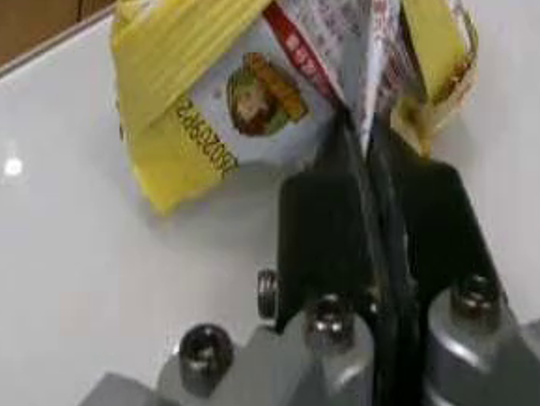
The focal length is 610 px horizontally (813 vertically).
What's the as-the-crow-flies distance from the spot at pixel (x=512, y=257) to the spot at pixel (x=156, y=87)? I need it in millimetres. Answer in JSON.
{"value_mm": 76}
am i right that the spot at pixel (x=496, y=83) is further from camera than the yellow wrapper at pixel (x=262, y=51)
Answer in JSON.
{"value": true}
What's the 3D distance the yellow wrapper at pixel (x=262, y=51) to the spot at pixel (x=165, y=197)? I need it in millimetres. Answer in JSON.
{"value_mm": 31}
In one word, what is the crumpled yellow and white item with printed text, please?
Wrapper
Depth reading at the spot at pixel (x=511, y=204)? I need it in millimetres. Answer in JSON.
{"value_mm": 131}
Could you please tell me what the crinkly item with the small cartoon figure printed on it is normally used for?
It is normally used to package and protect a product such as a snack.
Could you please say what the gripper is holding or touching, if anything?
The gripper is pinching a crumpled yellow and white wrapper between its black fingers.
